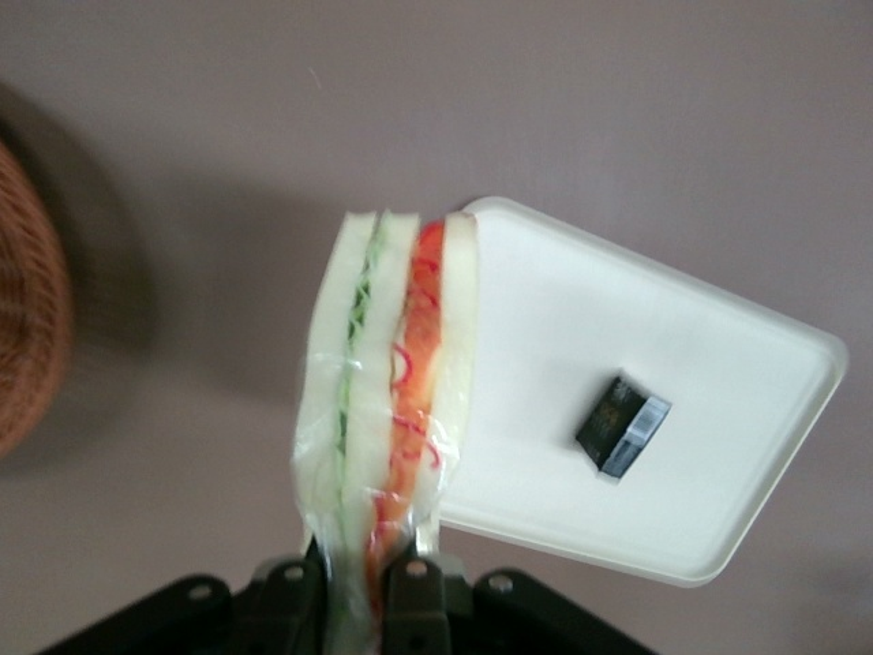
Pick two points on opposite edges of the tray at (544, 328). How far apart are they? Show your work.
Actual span ≈ 28.2 cm
Opposite edges: (547, 551), (665, 266)
Span in pixels = √((665 - 547)² + (551 - 266)²) = 308 px
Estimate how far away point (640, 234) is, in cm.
42.1
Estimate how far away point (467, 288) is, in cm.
15.0
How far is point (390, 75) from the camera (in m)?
0.36
